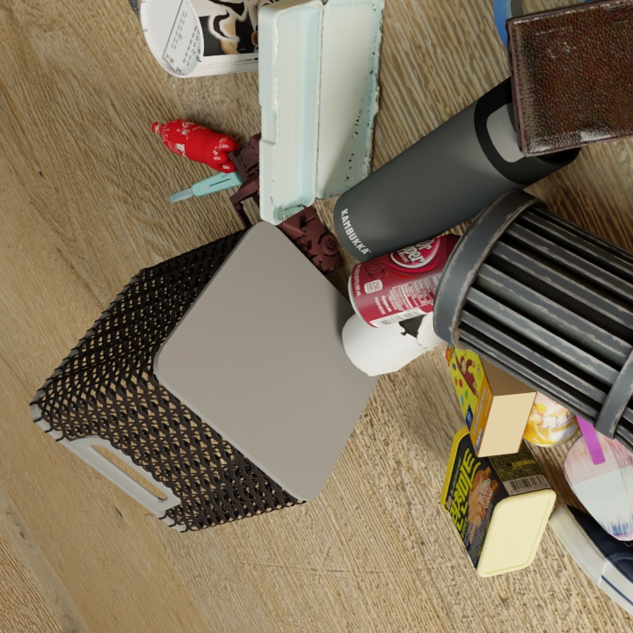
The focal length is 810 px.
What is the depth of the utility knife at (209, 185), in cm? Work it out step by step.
Opposite edges: (170, 196), (239, 177)
Physical size across the view ≈ 8.9 cm
Size in the image = √((239 - 170)² + (196 - 177)²) = 72 px
Depth = focal length · physical size / size in the image = 810 · 8.9 / 72 = 100.1 cm
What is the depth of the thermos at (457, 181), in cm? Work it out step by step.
Opposite edges: (334, 228), (578, 149)
Physical size across the view ≈ 22.6 cm
Size in the image = √((578 - 334)² + (228 - 149)²) = 256 px
Depth = focal length · physical size / size in the image = 810 · 22.6 / 256 = 71.5 cm
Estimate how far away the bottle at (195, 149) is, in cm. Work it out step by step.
Opposite edges: (151, 128), (233, 162)
Physical size across the view ≈ 10.3 cm
Size in the image = √((233 - 151)² + (162 - 128)²) = 89 px
Depth = focal length · physical size / size in the image = 810 · 10.3 / 89 = 93.7 cm
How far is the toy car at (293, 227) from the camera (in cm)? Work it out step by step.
Opposite edges: (236, 150), (329, 274)
Physical size across the view ≈ 17.0 cm
Size in the image = √((329 - 236)² + (274 - 150)²) = 155 px
Depth = focal length · physical size / size in the image = 810 · 17.0 / 155 = 88.8 cm
